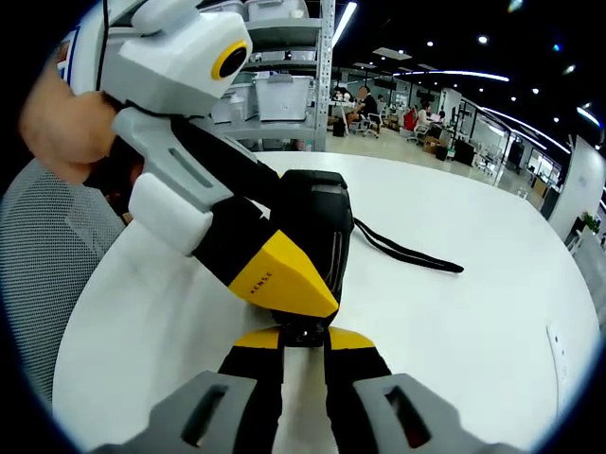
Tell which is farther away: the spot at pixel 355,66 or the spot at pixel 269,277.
The spot at pixel 355,66.
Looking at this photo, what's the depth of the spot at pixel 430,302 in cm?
13.9 cm.
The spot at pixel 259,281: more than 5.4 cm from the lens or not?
Yep.
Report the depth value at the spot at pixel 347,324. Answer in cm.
12.8 cm.
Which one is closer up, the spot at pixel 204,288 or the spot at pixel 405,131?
The spot at pixel 204,288.
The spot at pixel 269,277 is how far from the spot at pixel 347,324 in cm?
8.3 cm.
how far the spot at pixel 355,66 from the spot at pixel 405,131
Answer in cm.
244.8 cm.
